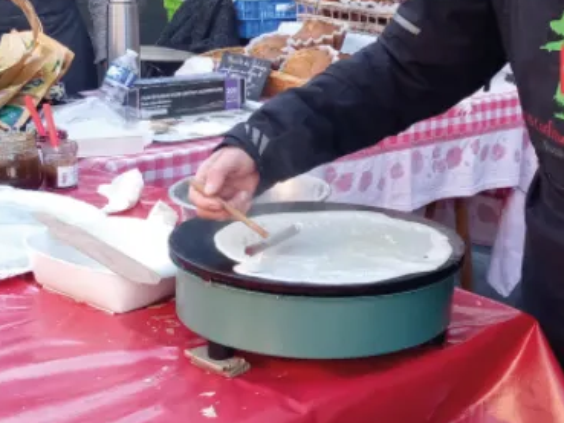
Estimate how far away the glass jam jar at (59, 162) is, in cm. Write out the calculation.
Edge pixels: (62, 140), (62, 190)
Real size ≈ 10.8 cm
Size in pixels = 190 − 140 = 50 px
Focal length ≈ 1170 px
Depth = focal length × real size / size in pixels = 1170 × 10.8 / 50 = 252.7 cm
